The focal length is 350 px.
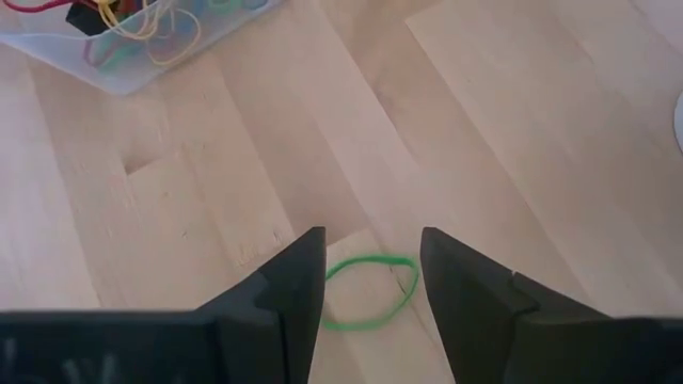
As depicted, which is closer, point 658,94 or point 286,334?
point 286,334

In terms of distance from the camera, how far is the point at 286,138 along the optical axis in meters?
0.245

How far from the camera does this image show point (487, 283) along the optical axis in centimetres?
7.0

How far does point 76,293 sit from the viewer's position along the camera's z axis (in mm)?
234

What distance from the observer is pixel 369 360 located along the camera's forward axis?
0.671 feet

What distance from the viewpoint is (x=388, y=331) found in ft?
0.680

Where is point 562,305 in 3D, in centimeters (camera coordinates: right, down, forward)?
(4.0, 2.0, 6.1)

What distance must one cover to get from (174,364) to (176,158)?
0.789 feet

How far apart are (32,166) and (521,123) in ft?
1.177

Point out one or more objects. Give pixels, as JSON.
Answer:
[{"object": "green rubber band", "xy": [367, 290]}]

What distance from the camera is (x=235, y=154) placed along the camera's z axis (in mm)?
247

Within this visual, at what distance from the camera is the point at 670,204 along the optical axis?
0.207m

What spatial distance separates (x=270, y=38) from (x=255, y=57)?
1.9 cm

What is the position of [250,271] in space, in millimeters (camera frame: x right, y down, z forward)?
(-59, 52, 225)

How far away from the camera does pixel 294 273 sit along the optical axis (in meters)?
0.073

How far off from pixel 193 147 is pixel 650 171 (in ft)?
0.993

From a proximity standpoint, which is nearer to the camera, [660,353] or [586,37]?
[660,353]
